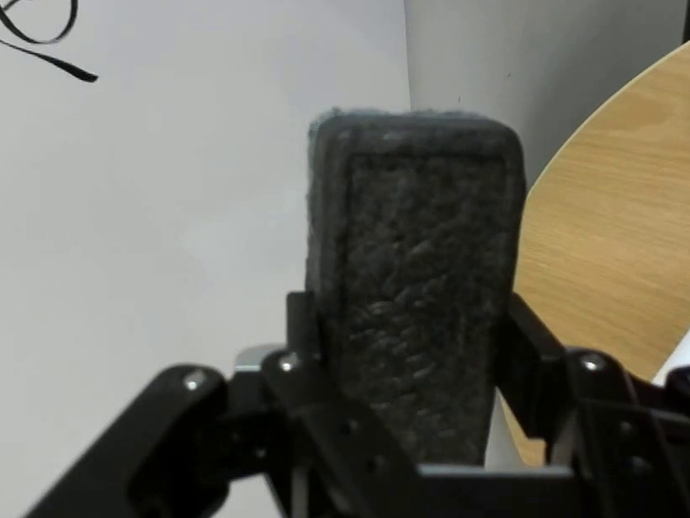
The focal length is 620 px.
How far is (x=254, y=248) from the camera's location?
45.1 cm

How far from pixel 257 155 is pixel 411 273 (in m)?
0.30

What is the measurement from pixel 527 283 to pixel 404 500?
0.59 m

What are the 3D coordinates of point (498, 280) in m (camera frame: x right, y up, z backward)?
(0.038, -0.005, -0.158)

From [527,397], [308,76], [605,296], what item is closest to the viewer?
[527,397]

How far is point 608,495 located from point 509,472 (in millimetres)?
18

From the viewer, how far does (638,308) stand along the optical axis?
58.3 cm

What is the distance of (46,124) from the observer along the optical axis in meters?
0.32

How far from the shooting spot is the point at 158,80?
0.36m

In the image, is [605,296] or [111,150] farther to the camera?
[605,296]

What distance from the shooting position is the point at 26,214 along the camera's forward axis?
328 mm

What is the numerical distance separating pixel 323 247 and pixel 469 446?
2.63 inches

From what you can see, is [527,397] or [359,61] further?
[359,61]

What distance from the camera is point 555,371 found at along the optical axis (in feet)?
0.44

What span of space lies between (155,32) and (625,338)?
49.2cm

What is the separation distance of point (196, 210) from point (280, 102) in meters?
0.10

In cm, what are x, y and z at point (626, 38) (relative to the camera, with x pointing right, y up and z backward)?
(37.3, 29.5, -86.8)

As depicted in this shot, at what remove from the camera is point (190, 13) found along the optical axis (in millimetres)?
363

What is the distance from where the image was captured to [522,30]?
2.132 feet

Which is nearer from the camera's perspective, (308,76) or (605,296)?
(308,76)

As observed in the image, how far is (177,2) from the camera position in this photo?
0.36 m

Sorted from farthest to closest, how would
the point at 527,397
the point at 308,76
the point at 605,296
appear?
1. the point at 605,296
2. the point at 308,76
3. the point at 527,397

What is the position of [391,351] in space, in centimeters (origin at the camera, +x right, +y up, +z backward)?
(1.2, -2.3, -15.8)
